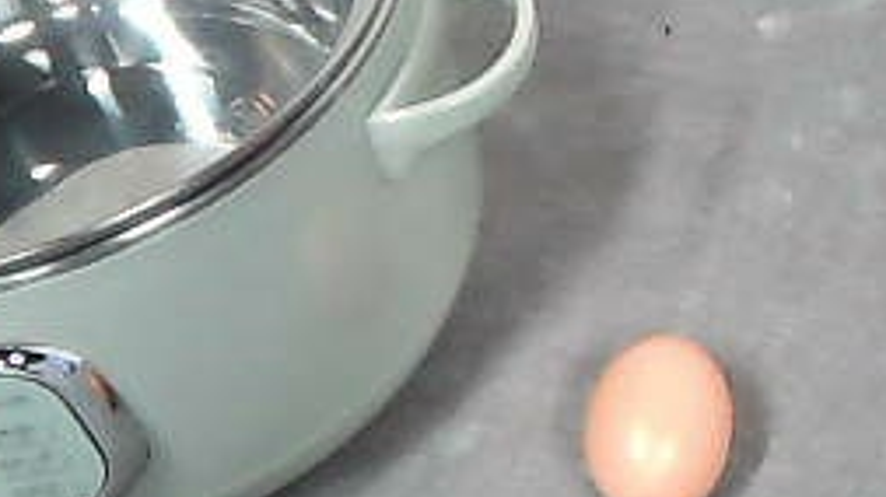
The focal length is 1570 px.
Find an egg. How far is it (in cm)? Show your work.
Position in the image: (656, 425)
Opposite edges: (586, 430), (730, 430)
Apparent size = 730 − 586 = 144 px
Real size ≈ 4.1 cm
Distance from the camera = focal length × real size / apparent size = 1570 × 4.1 / 144 = 44.7 cm
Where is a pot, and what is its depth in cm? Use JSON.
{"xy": [12, 124], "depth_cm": 53.2}
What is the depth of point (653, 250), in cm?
53.2
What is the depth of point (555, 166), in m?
0.561
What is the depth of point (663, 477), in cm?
44.4
